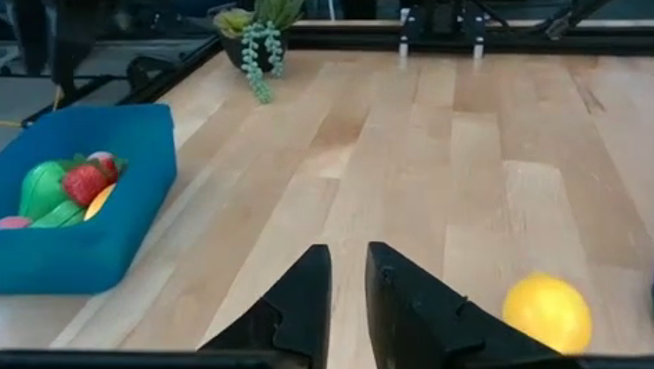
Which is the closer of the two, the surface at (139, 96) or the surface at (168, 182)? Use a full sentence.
The surface at (139, 96) and the surface at (168, 182) differ in depth, and the closer of them is the surface at (168, 182).
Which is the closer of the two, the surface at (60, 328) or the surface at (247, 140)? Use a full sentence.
The surface at (60, 328) and the surface at (247, 140) differ in depth, and the closer of them is the surface at (60, 328).
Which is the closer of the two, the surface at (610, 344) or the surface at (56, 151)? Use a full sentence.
The surface at (610, 344) and the surface at (56, 151) differ in depth, and the closer of them is the surface at (610, 344).
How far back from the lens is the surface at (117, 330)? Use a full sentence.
From the viewpoint of this photo, the surface at (117, 330) is 0.278 metres away.
